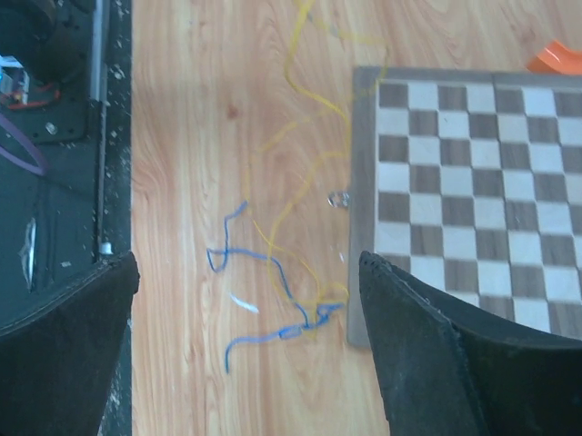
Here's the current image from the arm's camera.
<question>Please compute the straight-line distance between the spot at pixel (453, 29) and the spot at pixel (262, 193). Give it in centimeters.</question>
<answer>30.1 centimeters</answer>
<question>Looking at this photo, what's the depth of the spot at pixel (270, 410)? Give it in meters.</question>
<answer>0.352 meters</answer>
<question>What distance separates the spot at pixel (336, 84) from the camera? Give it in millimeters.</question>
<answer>446 millimeters</answer>
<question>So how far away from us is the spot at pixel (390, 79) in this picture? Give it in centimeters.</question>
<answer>42.0 centimeters</answer>
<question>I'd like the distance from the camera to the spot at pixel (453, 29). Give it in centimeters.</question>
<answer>46.9 centimeters</answer>
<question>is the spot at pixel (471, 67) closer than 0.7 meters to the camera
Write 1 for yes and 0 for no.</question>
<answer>1</answer>
